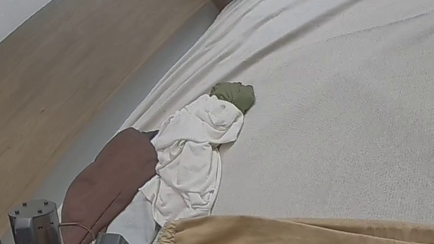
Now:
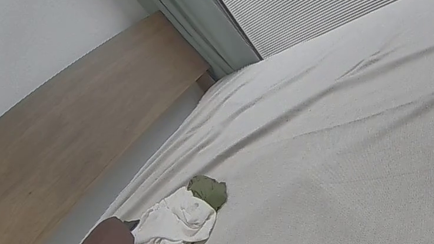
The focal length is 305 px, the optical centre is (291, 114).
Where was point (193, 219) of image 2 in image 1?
[219, 121]
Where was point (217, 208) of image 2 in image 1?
[244, 110]
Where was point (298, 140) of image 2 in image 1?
[332, 42]
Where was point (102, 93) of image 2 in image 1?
[115, 8]
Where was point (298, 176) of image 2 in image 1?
[335, 75]
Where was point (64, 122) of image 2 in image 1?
[76, 38]
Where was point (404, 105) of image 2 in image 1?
out of view
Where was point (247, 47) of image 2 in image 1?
out of view
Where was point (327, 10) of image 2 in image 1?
out of view
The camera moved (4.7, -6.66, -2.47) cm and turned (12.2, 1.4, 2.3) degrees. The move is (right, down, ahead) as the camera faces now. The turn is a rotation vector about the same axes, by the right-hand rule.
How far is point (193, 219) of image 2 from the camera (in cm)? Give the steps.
Match in image 1: (219, 121)
Lens distortion: too large to triangulate
Depth: about 53.7 cm
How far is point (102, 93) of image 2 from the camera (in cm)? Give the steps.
Match in image 1: (115, 8)
Lens distortion: too large to triangulate
Depth: about 107.6 cm
